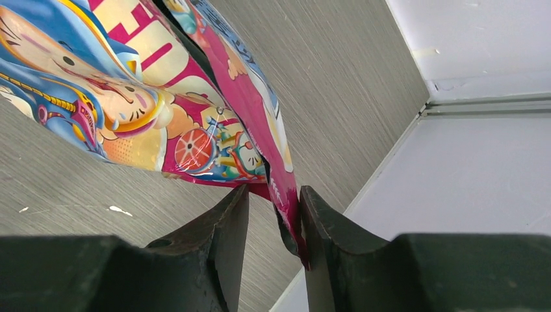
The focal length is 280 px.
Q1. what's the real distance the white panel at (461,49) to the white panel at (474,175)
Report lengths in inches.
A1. approx. 9.2 inches

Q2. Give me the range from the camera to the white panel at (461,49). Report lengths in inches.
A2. approx. 20.2 inches

